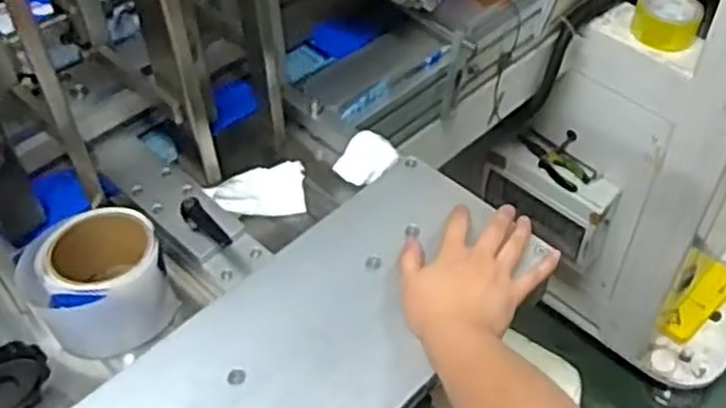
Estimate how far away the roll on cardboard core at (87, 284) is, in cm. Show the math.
Edge pixels: (23, 297), (158, 239)
Actual span: about 12.6 cm
Apparent span = sqrt((158 - 23)^2 + (297 - 239)^2) = 147 px
Focal length: about 760 px
Depth = focal length * actual span / apparent span = 760 * 12.6 / 147 = 65.1 cm
